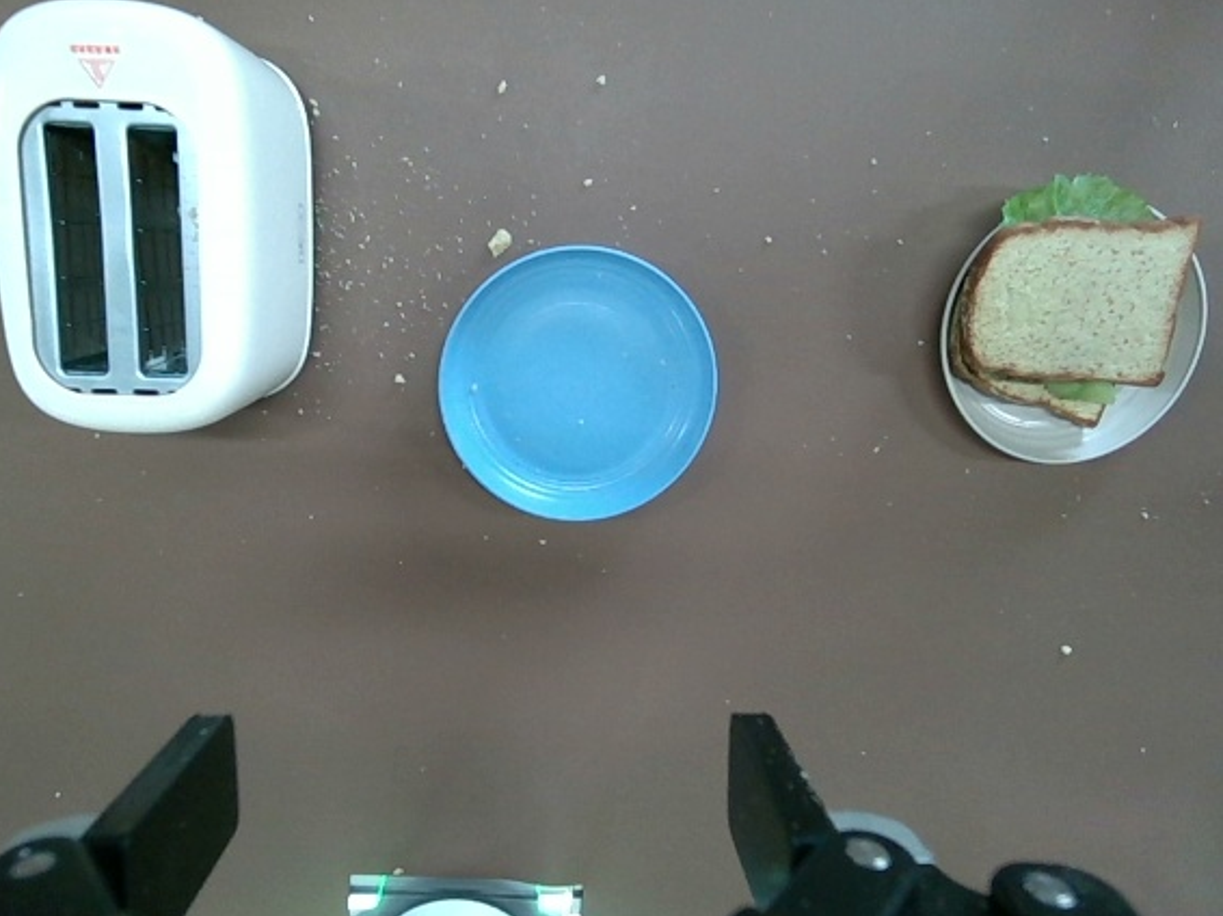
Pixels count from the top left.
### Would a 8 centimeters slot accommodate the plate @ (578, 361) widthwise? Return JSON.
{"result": false}

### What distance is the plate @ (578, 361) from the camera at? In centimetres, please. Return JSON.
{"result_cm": 60.8}

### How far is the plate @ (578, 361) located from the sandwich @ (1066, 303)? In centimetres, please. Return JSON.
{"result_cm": 33.1}

